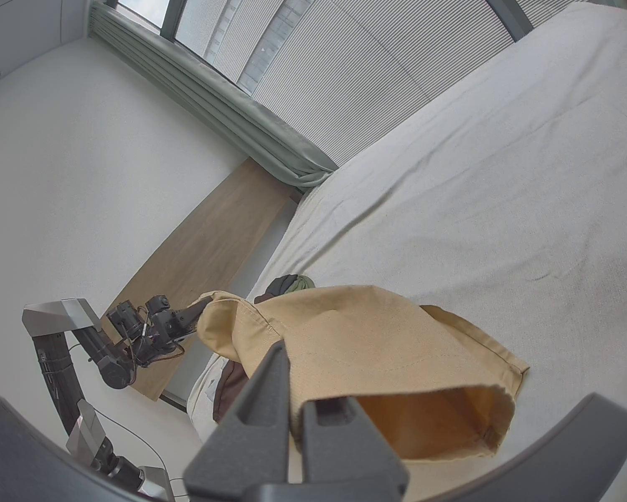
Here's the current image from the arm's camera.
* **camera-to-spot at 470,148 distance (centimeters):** 42.7
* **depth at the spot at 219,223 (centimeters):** 110.7
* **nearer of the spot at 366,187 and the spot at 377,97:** spot at 366,187
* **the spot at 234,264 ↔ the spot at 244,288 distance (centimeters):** 13.9
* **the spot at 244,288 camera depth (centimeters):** 110.9
